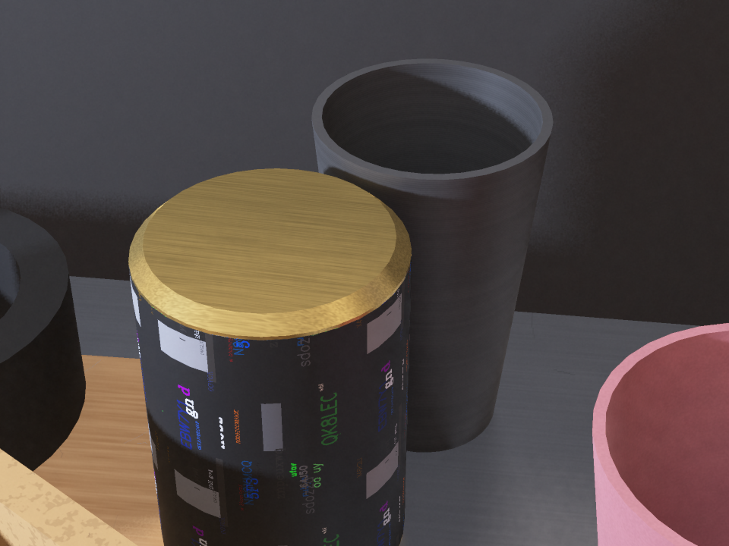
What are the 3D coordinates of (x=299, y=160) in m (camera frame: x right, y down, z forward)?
(-0.037, -0.064, 0.783)

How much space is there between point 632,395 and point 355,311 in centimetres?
7.2

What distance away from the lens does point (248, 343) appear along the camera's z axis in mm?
335

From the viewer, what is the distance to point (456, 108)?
1.439 ft

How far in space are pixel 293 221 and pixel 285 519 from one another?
8.0cm

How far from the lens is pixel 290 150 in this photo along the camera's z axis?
780 mm

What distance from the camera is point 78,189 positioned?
2.673ft

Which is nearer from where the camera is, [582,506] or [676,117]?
[582,506]

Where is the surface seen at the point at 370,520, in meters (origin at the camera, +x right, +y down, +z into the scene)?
(0.002, 0.069, 0.387)

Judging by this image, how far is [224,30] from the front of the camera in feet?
2.429

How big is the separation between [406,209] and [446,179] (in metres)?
0.015

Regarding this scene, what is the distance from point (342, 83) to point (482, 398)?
0.111 metres

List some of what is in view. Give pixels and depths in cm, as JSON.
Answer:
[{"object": "cup", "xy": [446, 216], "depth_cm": 38.7}]

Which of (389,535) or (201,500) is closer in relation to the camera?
(201,500)

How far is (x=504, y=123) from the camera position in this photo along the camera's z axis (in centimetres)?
43.1

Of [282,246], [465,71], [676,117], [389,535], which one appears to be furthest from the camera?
[676,117]

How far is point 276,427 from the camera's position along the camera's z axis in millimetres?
351

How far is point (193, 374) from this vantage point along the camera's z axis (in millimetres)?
347
